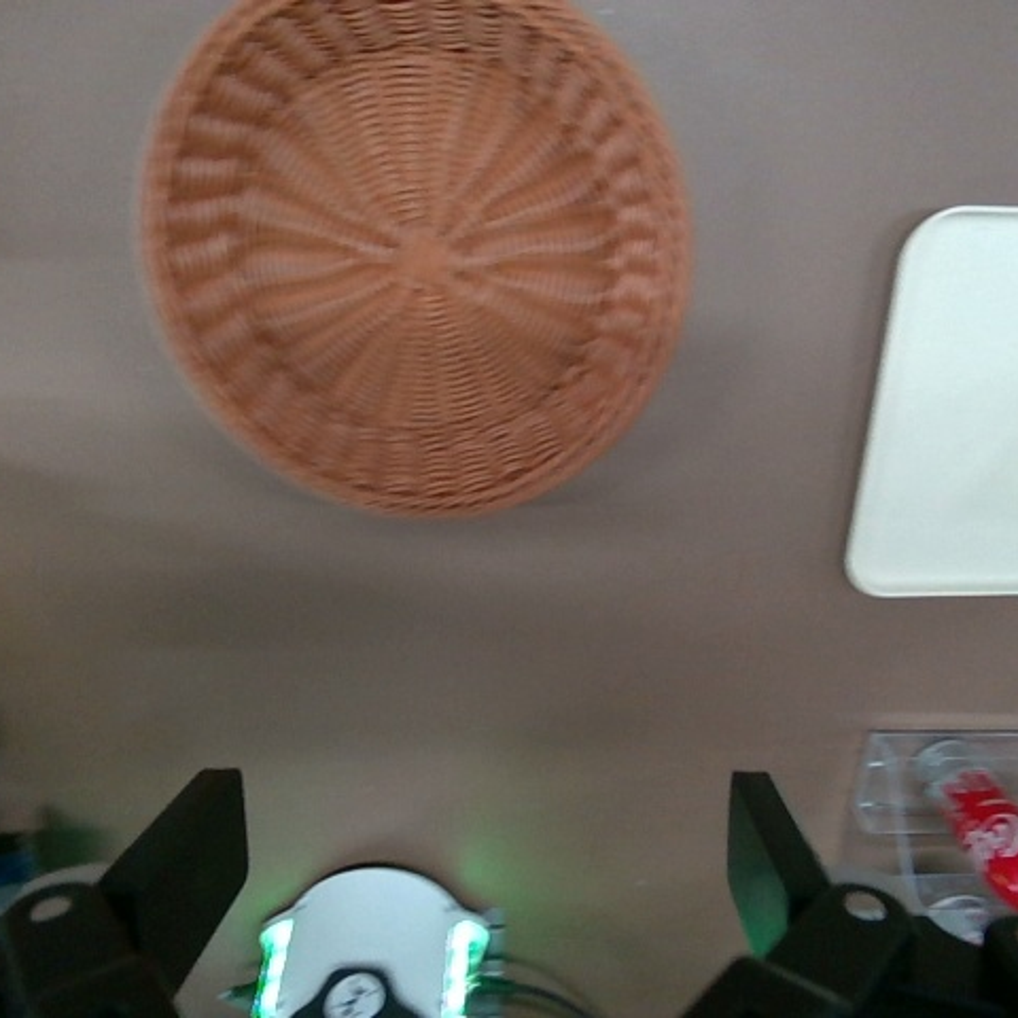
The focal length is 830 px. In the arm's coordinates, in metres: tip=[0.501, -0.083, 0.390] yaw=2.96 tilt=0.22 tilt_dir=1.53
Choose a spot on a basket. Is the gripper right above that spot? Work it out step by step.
Basket: pixel (418, 232)
Spot straight below the gripper: (511, 376)
Offset right in the picture ≈ -0.052 m
Offset up in the picture ≈ 0.085 m
Picture right, in the arm's axes = (cos(yaw), sin(yaw)) = (cos(2.96), sin(2.96)) = (-0.984, 0.181)
Picture up, in the arm's axes = (-sin(yaw), cos(yaw)) = (-0.181, -0.984)
Move = offset right × picture right + offset up × picture up = -0.052 × (-0.984, 0.181) + 0.085 × (-0.181, -0.984) = (0.036, -0.093) m
New position = tip + move = (0.501, -0.083) + (0.036, -0.093) = (0.537, -0.176) m
Distance to move = √(0.036² + (-0.093)²) = 0.100 m
Lined up (within 0.02 m)? 0.100 ≥ 0.02, so no
